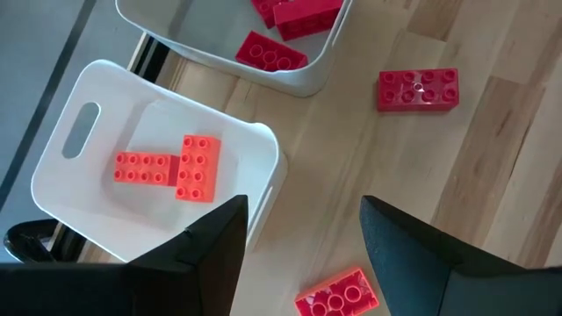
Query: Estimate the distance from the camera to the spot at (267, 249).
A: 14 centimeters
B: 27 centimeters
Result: B: 27 centimeters
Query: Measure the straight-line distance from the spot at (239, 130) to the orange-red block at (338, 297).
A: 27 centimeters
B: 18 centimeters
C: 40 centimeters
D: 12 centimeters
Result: B: 18 centimeters
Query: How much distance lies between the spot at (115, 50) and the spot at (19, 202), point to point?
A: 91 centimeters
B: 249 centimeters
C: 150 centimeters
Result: A: 91 centimeters
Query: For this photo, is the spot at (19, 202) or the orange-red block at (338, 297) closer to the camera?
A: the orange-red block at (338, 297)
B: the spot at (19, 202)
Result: A: the orange-red block at (338, 297)
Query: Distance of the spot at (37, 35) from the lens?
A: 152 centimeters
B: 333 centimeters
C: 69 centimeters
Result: A: 152 centimeters
